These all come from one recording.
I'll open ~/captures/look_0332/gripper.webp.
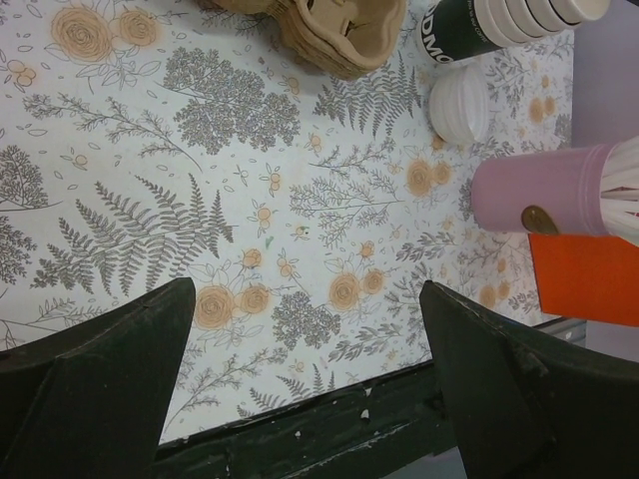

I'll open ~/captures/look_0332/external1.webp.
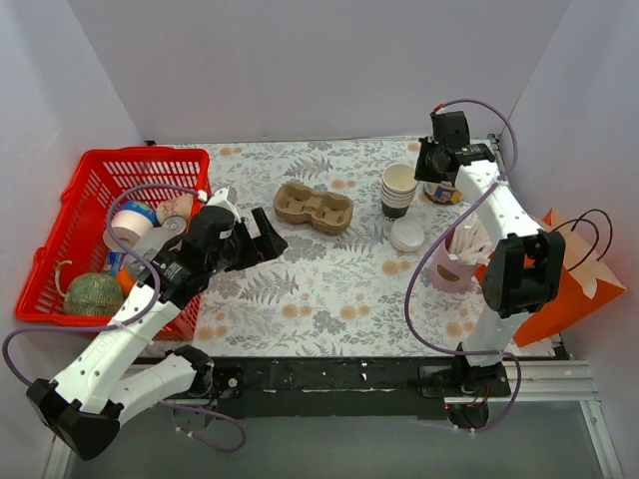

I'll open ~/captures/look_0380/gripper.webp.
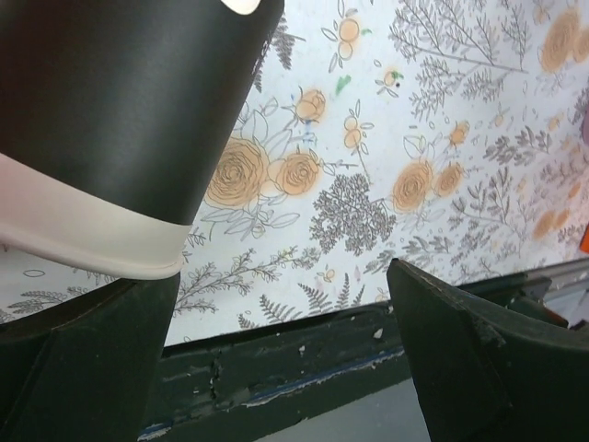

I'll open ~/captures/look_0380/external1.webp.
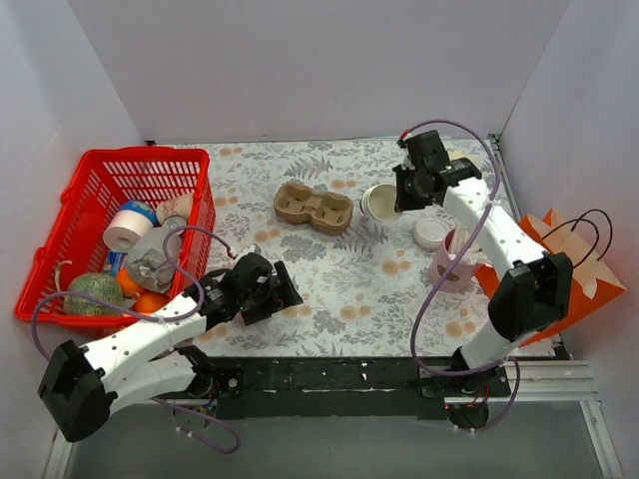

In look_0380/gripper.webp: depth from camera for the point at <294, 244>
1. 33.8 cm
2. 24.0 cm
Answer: 2
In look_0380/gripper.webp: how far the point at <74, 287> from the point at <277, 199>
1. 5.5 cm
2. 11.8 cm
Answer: 2
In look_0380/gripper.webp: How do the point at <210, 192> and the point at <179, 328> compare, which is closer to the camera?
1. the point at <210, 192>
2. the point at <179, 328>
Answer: 1
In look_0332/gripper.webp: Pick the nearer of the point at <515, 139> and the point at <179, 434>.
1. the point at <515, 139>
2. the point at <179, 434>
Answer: 2
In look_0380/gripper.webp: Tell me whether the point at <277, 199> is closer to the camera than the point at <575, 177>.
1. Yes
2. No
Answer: 1
